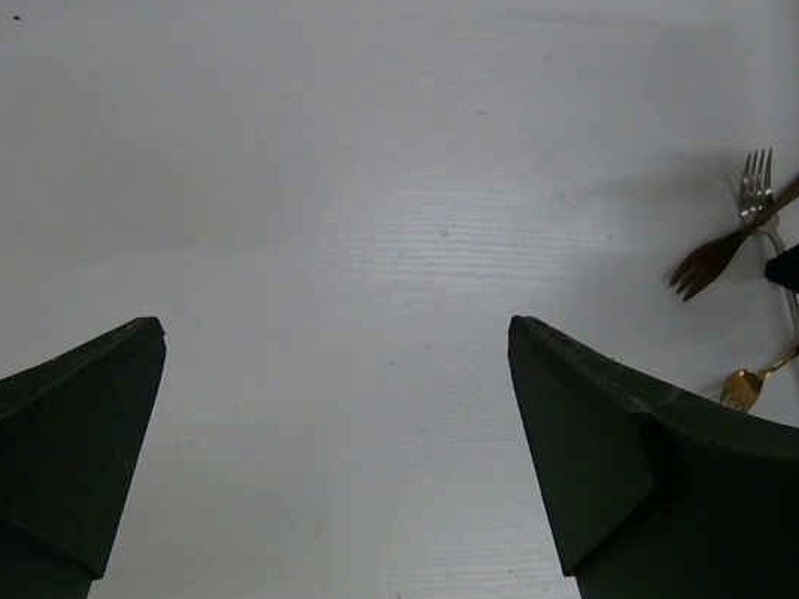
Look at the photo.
Question: For the silver fork seen at (756, 194), what's the left/right correction for the gripper?
A. right by 29.7 cm
B. left by 29.7 cm
Answer: A

Question: Along the gripper's axis, how far is the silver fork seen at (756, 194) ahead of the jaws?
A. 13.4 cm
B. 8.1 cm
C. 36.1 cm
D. 22.0 cm
Answer: D

